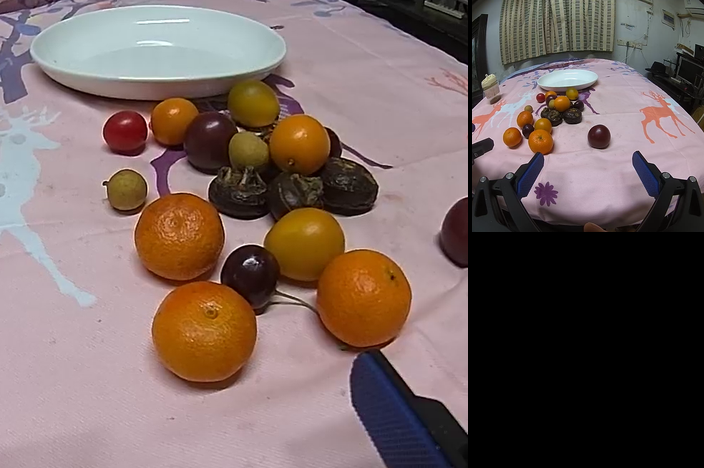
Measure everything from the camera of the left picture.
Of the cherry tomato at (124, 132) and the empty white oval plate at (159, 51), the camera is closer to the cherry tomato.
